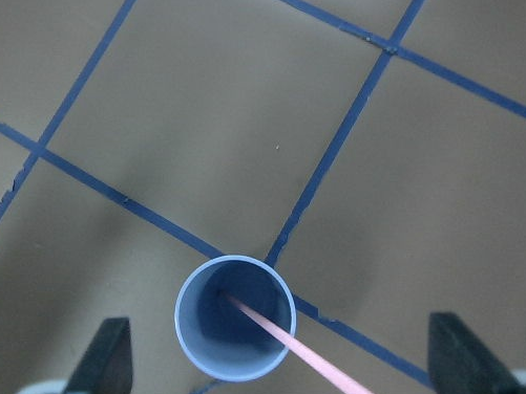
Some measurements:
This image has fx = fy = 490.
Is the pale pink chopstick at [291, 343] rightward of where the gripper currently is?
Yes
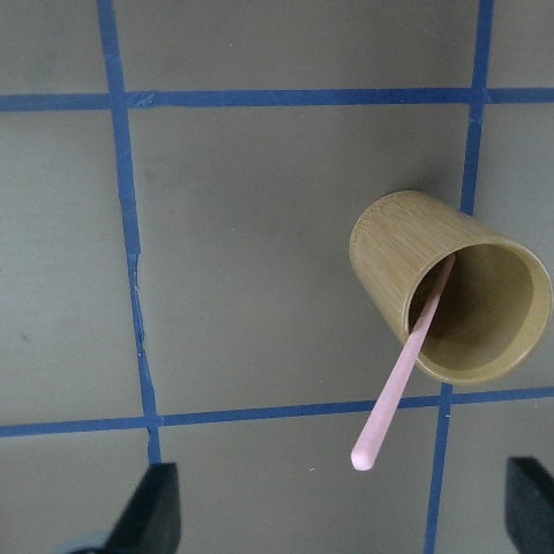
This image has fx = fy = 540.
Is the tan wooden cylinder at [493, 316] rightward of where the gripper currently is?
Yes
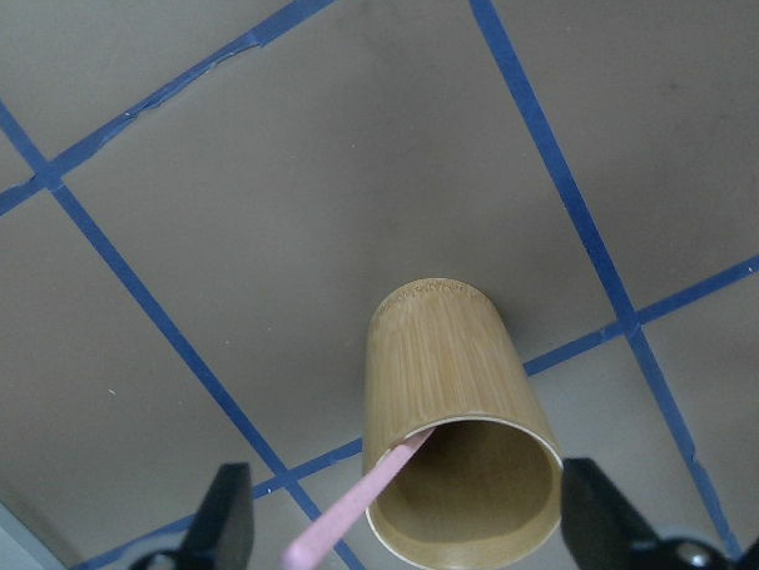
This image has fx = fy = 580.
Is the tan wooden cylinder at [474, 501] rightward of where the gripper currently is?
Yes
